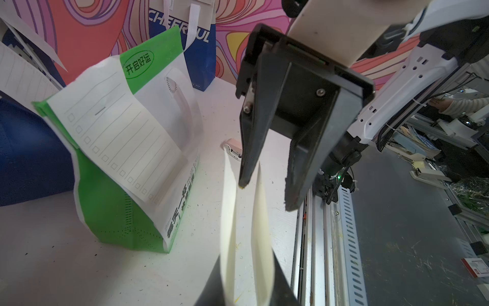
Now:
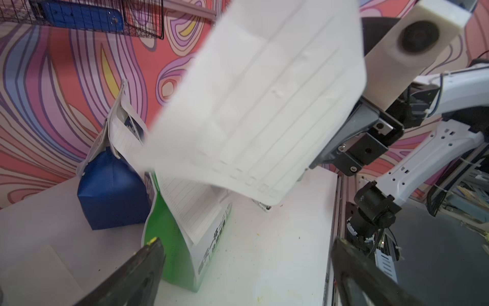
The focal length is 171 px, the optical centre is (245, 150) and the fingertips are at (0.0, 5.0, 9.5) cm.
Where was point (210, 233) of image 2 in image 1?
[177, 191]
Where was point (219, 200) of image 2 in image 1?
[184, 153]
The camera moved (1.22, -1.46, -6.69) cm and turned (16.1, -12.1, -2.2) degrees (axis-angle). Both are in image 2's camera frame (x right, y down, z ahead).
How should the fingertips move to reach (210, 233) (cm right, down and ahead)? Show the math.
Same point in image 1: (177, 191)
Lens distortion: small, but non-square pixels can throw off triangulation
Estimated depth: about 30.8 cm
Right of the camera: about -6.3 cm
Down from the camera: about 14.0 cm
Offset = (right, down, depth) - fingertips = (-6.3, 14.0, 30.8) - (0.0, 5.0, 9.5) = (-6.3, 9.0, 21.3) cm
Would the fingertips close on that exact spot? no
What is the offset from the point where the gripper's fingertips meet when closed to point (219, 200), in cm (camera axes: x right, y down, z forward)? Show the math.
Same point in image 1: (184, 153)
Lens distortion: small
Without the rotation = (184, 153) rotated by (-16.1, 12.1, 2.2) degrees = (220, 200)
Disparity in x = 220 - 219 = 1 px, too small to triangulate
Estimated depth: about 31.1 cm
Right of the camera: about -4.8 cm
Down from the camera: about 8.5 cm
Offset = (right, down, depth) - fingertips = (-4.8, 8.5, 31.1) - (0.0, 5.0, 9.5) = (-4.8, 3.5, 21.6) cm
Would the fingertips close on that exact spot? no
